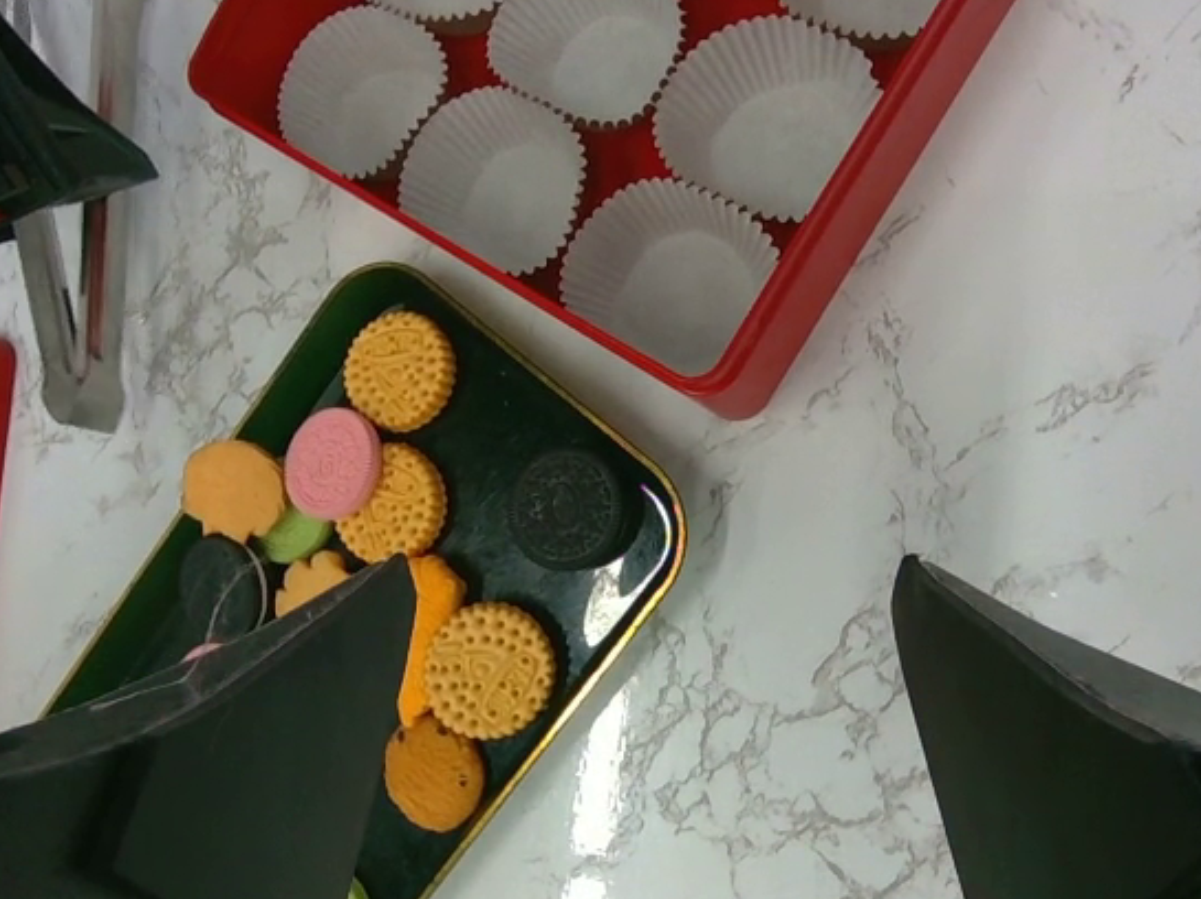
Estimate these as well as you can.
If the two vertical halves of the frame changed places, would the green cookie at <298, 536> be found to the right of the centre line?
yes
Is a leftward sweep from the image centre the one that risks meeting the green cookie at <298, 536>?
yes
